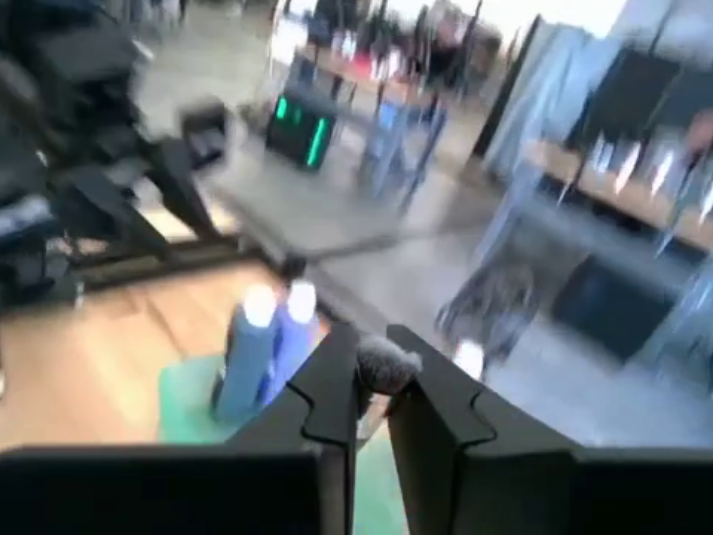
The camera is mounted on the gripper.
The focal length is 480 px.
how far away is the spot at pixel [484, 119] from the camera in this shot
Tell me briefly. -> Close to 5.23m.
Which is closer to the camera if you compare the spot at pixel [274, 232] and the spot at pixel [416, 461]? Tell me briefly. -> The spot at pixel [416, 461] is closer to the camera.
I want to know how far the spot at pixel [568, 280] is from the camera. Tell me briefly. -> Roughly 3.00m.
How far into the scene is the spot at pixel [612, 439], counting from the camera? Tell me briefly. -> Around 2.17m.
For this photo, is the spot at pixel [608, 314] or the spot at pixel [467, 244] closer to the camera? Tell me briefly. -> Pretty sure it's the spot at pixel [608, 314].
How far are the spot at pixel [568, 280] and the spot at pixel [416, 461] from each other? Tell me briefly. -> Estimated: 3.18m.
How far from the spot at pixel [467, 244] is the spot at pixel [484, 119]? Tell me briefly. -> Just about 2.27m.
